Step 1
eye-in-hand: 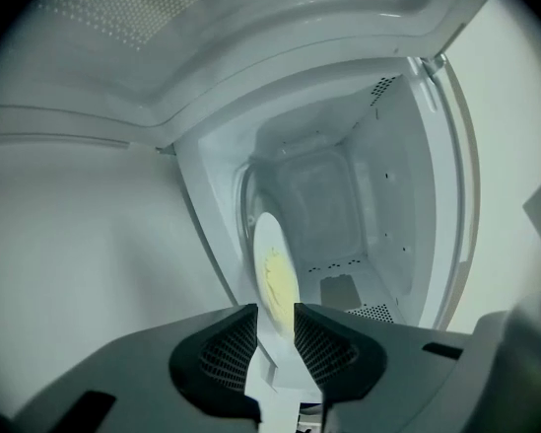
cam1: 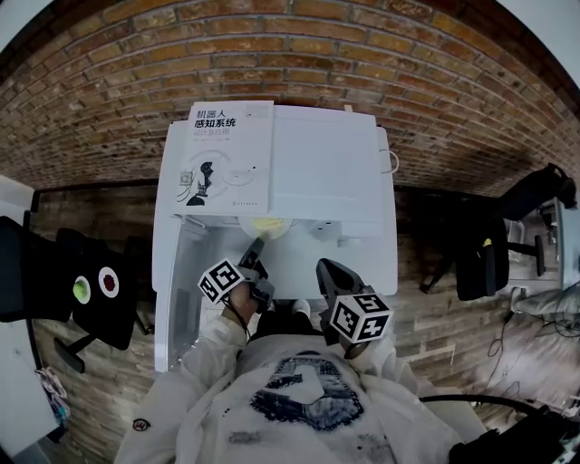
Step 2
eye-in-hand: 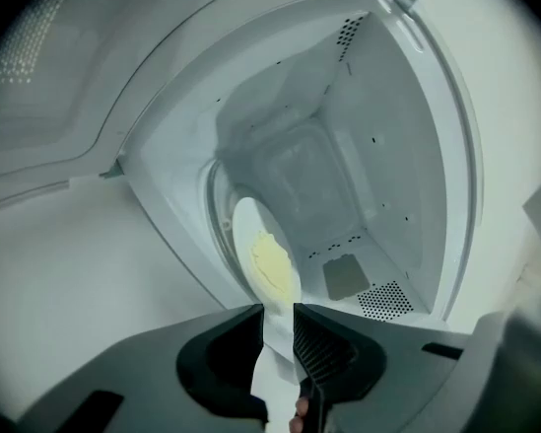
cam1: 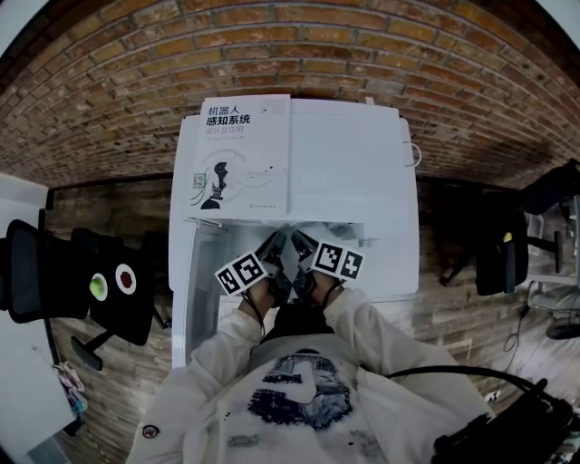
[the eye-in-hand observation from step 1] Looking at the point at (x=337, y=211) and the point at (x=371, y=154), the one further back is the point at (x=337, y=211).
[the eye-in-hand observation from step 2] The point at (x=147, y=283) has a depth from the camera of 94 millimetres.
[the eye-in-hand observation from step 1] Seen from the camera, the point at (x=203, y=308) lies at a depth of 128 millimetres.
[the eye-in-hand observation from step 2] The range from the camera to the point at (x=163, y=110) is 70 millimetres.
